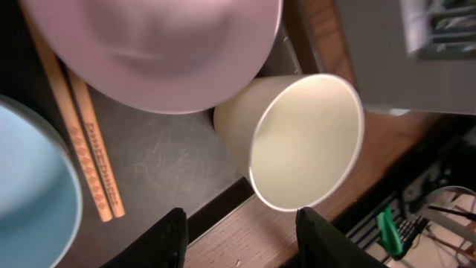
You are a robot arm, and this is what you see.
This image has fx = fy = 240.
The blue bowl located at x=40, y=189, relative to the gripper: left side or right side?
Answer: left
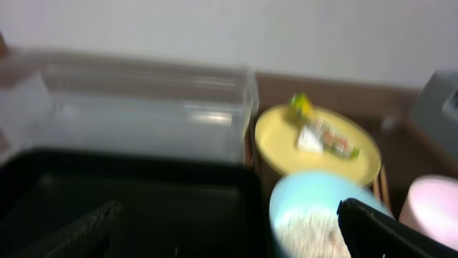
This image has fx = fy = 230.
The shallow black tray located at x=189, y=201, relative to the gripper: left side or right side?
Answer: left
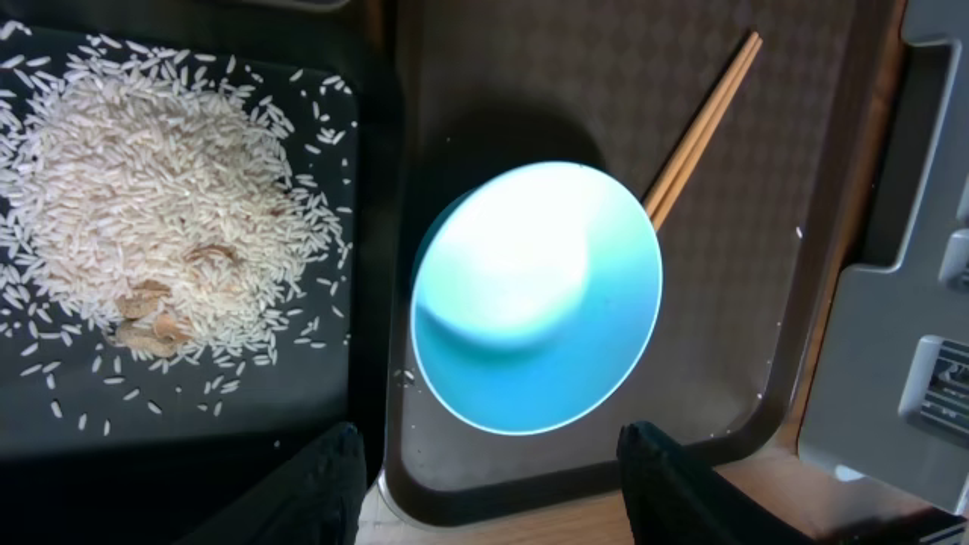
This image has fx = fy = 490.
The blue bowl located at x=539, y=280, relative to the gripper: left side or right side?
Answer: right
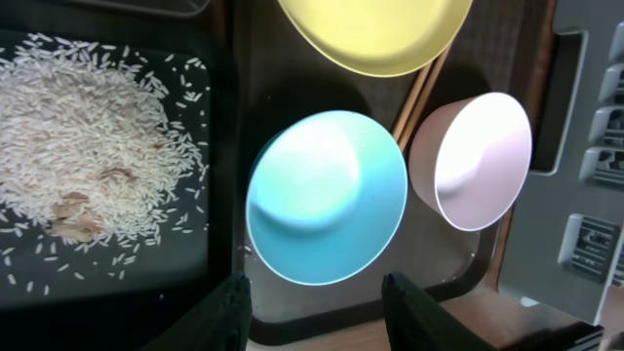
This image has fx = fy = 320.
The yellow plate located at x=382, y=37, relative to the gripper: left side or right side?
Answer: right
